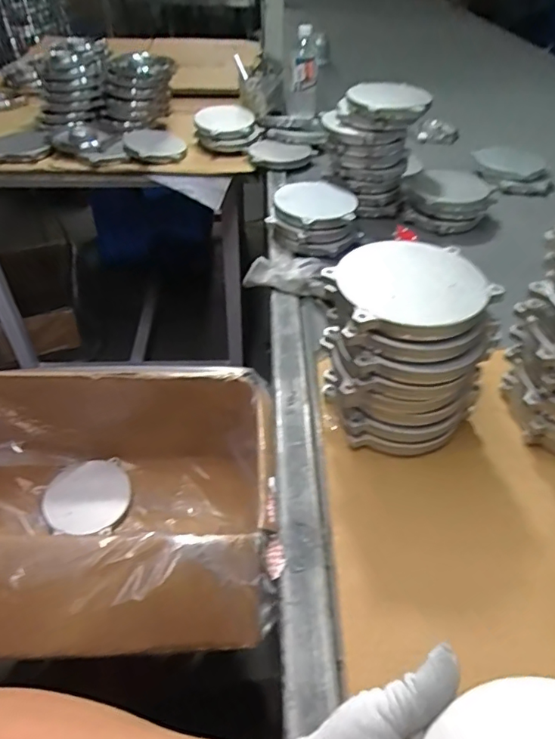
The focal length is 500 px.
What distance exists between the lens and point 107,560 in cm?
54.2

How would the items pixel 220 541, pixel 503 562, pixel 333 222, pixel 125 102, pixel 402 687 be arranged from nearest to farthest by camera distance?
pixel 402 687 < pixel 503 562 < pixel 220 541 < pixel 333 222 < pixel 125 102

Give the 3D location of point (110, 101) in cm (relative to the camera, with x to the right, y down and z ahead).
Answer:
(-37.7, -60.6, 113.8)

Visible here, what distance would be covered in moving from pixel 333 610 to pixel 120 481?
1.672 ft

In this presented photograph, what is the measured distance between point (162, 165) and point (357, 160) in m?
0.432

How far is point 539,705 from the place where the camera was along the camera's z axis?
0.231 m

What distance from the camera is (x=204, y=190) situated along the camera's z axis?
104.9 cm

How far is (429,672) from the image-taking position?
25.3cm

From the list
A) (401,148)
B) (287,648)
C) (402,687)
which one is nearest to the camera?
(402,687)

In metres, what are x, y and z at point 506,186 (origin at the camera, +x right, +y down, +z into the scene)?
(0.442, -0.353, 0.968)

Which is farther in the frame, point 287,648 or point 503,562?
point 503,562

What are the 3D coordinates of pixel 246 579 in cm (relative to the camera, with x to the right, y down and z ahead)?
(-3.5, 23.7, 56.5)

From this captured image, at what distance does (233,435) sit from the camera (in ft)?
2.486

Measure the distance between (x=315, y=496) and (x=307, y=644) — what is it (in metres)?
0.131

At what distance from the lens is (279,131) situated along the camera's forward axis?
109.4 centimetres

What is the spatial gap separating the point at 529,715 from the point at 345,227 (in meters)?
0.668

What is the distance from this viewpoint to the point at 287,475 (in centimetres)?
49.0

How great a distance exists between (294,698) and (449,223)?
74.9 cm

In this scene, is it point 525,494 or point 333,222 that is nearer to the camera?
point 525,494

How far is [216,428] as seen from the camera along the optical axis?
2.740 feet

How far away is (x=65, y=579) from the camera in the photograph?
53.2cm

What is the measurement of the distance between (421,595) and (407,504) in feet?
0.273

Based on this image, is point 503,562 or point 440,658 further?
point 503,562
